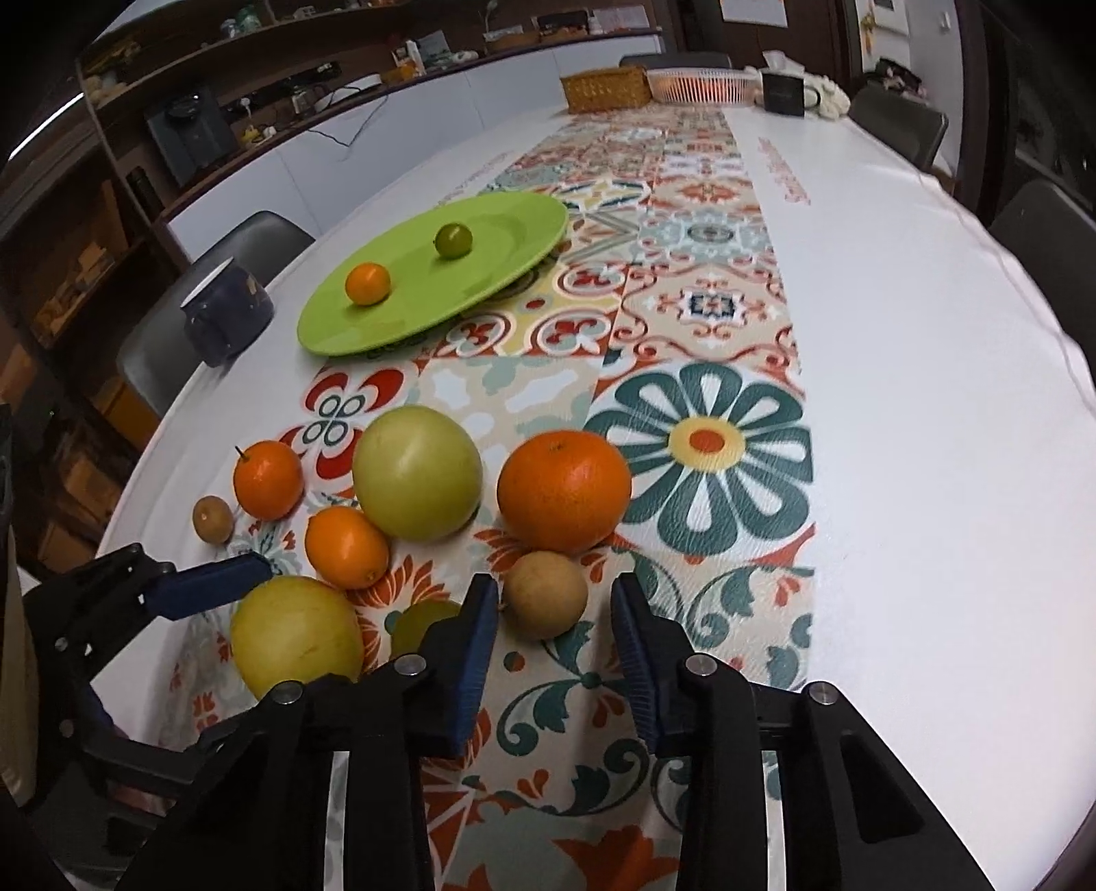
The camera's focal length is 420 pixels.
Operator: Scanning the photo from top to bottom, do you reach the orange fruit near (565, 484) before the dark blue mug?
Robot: No
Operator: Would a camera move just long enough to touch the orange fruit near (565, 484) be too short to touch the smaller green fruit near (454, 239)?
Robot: Yes
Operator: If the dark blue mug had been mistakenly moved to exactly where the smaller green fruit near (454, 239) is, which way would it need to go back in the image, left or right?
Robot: Left
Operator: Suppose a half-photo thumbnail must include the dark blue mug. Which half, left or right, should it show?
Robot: Left
